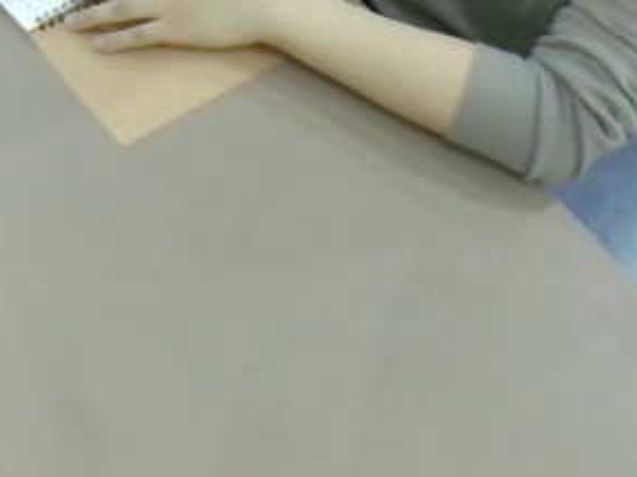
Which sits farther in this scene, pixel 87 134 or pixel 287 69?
pixel 287 69

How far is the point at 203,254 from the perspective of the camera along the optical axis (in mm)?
532

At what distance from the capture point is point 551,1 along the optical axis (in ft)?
2.18

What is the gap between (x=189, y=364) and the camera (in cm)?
49.3

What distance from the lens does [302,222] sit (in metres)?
0.56

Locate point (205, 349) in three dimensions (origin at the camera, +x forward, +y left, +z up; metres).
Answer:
(0.500, 0.071, -0.069)

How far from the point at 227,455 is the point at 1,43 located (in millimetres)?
367

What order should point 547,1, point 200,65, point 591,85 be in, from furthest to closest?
point 547,1 > point 200,65 > point 591,85

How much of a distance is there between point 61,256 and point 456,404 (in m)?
0.28

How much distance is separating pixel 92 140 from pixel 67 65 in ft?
0.25

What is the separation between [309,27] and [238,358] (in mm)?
252

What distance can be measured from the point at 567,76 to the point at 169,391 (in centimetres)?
35.5

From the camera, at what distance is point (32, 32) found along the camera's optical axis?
1.967 feet

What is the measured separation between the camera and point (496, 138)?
1.893 feet

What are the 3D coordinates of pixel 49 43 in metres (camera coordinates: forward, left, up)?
(0.598, 0.209, 0.155)

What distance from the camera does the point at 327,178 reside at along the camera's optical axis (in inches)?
22.79

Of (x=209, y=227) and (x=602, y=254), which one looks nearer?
(x=209, y=227)

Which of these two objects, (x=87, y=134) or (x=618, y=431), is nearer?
(x=618, y=431)

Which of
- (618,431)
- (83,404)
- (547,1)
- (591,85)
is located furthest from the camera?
(547,1)

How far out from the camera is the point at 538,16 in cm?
69.2

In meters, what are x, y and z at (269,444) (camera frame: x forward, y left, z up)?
(0.476, 0.030, -0.124)

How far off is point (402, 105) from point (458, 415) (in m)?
0.23

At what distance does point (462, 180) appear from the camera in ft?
1.96
